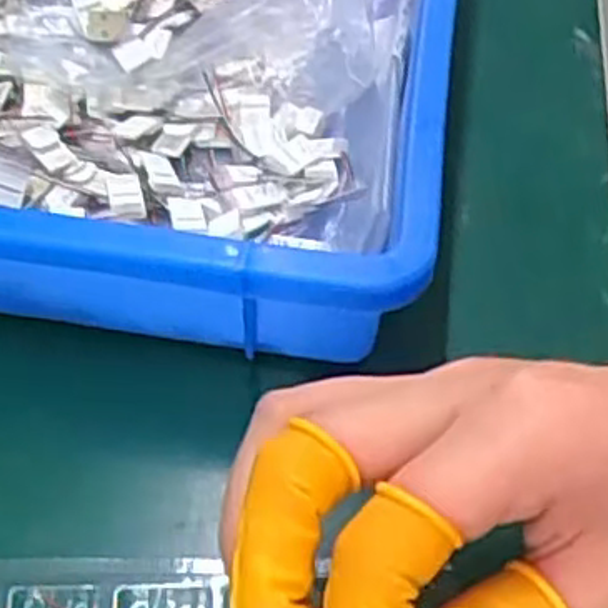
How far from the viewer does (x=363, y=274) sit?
0.876 feet

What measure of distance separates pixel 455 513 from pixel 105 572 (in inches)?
5.00

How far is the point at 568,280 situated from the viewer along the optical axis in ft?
1.150

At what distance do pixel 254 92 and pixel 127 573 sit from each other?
18.5 cm

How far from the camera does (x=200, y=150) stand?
1.191 feet

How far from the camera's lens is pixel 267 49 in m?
0.383

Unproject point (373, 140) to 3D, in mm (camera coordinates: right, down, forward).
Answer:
(25, -58, 364)

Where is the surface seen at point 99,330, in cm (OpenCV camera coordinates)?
(-6.6, 0.9, 32.5)

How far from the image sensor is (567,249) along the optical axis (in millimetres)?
356

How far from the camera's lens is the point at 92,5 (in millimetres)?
385

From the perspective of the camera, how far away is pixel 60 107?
1.170ft

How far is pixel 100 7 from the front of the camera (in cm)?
38.5

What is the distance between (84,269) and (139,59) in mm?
125

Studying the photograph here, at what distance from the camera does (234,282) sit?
0.272 metres

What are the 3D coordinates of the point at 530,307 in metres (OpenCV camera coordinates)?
(0.076, 0.001, 0.345)

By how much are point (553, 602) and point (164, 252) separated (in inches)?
5.16

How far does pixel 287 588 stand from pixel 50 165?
0.200 metres

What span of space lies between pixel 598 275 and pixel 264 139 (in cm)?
12.6
